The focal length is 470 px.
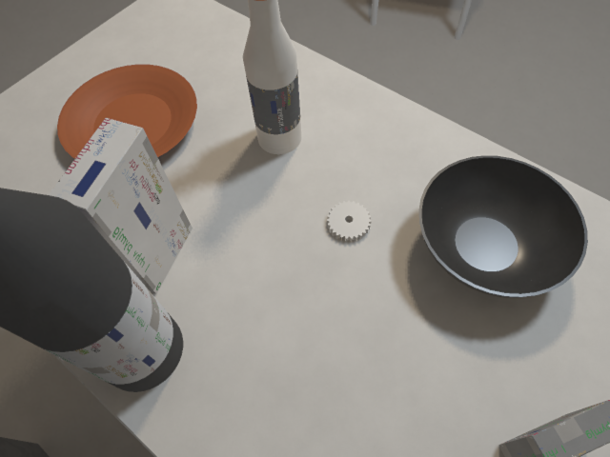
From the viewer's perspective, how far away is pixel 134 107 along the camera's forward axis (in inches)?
26.59

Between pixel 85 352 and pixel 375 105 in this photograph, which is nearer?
pixel 85 352

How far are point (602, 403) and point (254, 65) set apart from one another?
0.453m

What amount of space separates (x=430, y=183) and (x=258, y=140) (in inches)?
9.31

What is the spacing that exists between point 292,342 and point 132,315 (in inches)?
7.29

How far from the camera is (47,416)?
4.458 feet

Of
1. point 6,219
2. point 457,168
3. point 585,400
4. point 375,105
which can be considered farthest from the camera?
point 375,105

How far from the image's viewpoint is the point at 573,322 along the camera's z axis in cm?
50.3

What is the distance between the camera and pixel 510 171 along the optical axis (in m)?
0.549

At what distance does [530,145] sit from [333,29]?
100.4 centimetres

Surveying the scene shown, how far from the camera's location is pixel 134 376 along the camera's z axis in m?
0.438

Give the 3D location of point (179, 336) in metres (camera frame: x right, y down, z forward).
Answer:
(-0.132, 0.114, 0.496)

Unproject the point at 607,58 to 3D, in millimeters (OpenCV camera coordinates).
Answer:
(1277, -718, 1989)

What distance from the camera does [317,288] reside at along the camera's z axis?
53.2 centimetres

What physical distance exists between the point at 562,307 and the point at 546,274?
43mm

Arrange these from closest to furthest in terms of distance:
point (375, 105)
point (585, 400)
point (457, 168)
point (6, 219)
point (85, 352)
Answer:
point (6, 219), point (85, 352), point (585, 400), point (457, 168), point (375, 105)

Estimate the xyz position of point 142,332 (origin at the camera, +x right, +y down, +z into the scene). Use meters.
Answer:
(-0.137, 0.088, 0.399)

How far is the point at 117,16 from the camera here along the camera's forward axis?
78.4 centimetres

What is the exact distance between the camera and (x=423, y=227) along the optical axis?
515mm

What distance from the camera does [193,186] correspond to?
608 millimetres
